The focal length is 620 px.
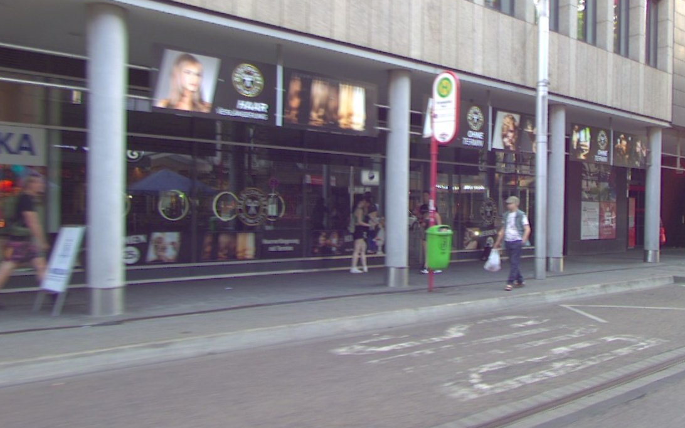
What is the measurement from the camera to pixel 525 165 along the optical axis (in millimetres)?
18716

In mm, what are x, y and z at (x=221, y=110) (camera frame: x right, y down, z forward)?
(-1726, -1440, 9131)

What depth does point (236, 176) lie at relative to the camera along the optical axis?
19.6m

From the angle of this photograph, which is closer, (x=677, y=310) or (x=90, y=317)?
(x=90, y=317)

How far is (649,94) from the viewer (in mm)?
16369

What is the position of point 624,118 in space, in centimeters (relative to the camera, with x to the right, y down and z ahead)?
(783, -257, 1676)

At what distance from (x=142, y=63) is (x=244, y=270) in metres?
5.42

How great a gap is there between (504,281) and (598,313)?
2741 mm

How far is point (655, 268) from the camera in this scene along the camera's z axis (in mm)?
14483

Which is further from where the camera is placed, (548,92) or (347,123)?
(548,92)

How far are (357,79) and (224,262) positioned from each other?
4.43 metres

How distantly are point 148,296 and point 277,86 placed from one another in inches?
141

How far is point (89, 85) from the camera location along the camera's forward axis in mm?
8041

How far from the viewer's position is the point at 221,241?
1266cm

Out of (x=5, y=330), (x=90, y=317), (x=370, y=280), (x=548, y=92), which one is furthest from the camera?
(x=548, y=92)

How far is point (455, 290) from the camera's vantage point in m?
10.2

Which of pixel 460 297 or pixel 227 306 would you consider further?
pixel 460 297

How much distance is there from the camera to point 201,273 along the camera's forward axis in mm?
12371

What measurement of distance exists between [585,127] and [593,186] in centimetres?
621

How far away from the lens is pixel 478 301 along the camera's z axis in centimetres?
926

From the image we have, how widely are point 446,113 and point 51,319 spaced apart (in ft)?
21.5

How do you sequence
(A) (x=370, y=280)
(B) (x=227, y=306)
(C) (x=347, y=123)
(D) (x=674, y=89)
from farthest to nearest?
(D) (x=674, y=89) → (A) (x=370, y=280) → (C) (x=347, y=123) → (B) (x=227, y=306)

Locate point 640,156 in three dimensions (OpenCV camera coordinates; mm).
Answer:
(8308, -1547, 16799)
